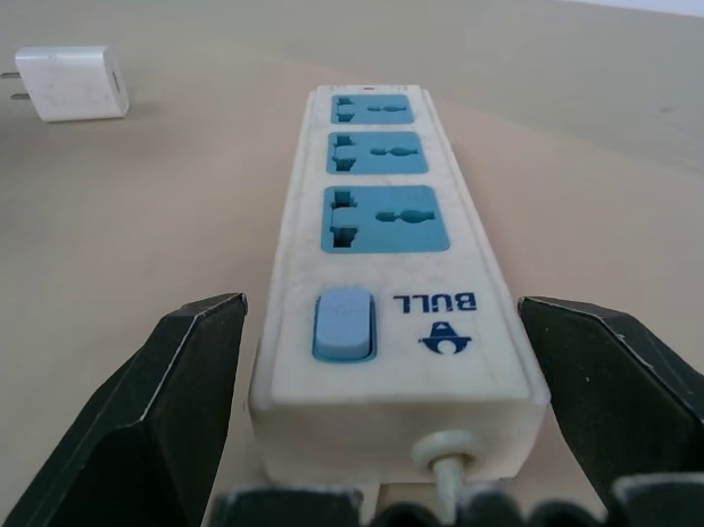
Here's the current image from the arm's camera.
From where this photo was taken, how far away is the surface at x=453, y=341?
Answer:
9 centimetres
How far away from the viewer does the surface at x=315, y=160 sit?
Answer:
15 centimetres
In this photo, does the surface at x=515, y=366 lie less than 20 centimetres from the point the shot was taken from?
Answer:
yes
